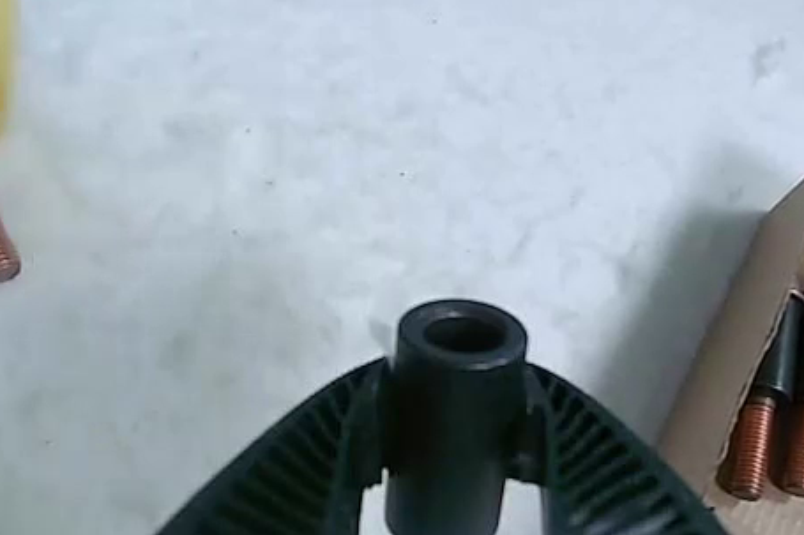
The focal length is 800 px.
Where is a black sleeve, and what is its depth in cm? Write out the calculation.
Pixel: (455, 468)
Opposite edges: (382, 428), (545, 428)
Apparent size = 545 - 382 = 163 px
Real size ≈ 2.7 cm
Depth = focal length * real size / apparent size = 800 * 2.7 / 163 = 13.3 cm
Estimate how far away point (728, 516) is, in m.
0.225
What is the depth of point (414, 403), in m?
0.123
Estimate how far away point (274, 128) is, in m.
0.247
